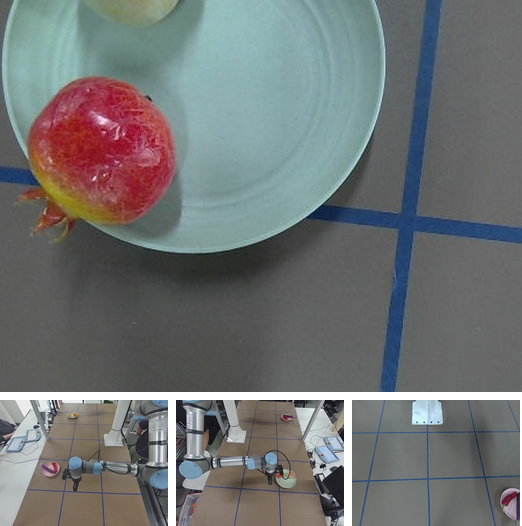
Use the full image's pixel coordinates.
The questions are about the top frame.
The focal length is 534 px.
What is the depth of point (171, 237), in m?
0.330
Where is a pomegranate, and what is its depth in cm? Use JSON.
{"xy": [102, 149], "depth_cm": 27.3}
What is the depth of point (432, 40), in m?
0.354
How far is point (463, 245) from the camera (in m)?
0.353
